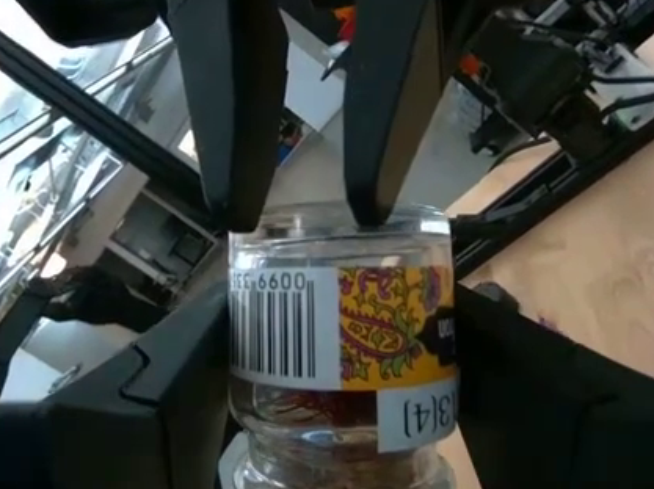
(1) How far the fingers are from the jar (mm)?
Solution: 32 millimetres
